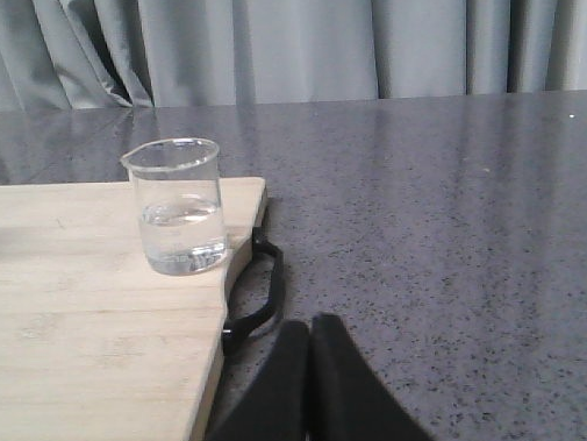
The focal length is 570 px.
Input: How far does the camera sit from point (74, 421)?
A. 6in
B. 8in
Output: B. 8in
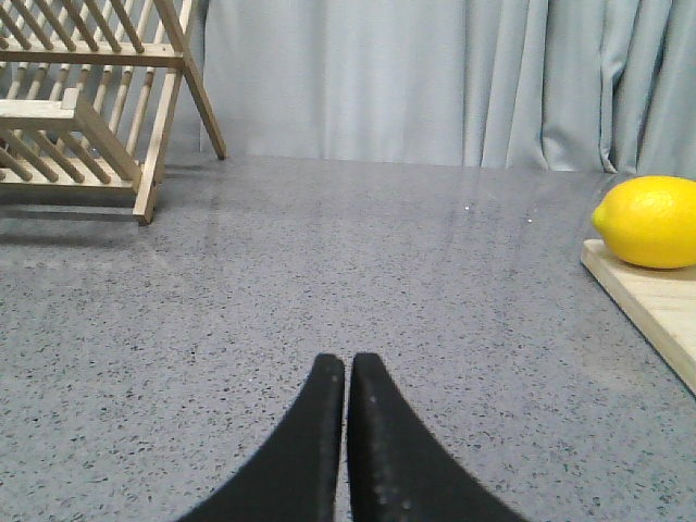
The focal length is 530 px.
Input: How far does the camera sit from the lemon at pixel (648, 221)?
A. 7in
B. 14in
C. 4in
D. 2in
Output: B. 14in
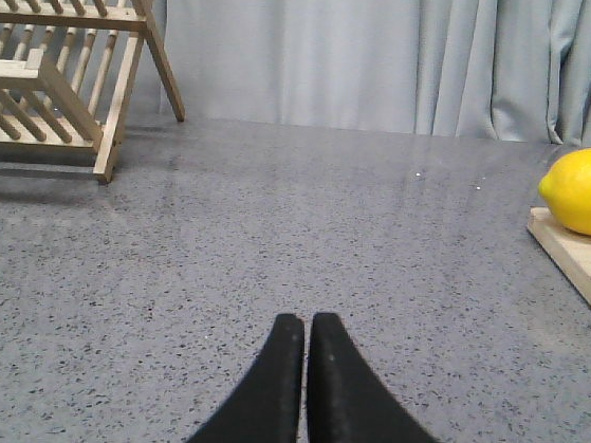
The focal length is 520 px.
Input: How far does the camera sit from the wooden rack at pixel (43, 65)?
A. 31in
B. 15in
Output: B. 15in
